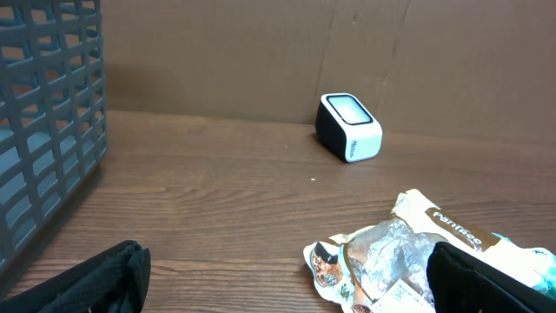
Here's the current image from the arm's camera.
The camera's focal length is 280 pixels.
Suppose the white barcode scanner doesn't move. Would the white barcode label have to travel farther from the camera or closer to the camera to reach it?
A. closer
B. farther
B
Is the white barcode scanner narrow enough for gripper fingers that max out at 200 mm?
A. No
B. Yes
B
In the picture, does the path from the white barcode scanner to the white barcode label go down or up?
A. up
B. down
B
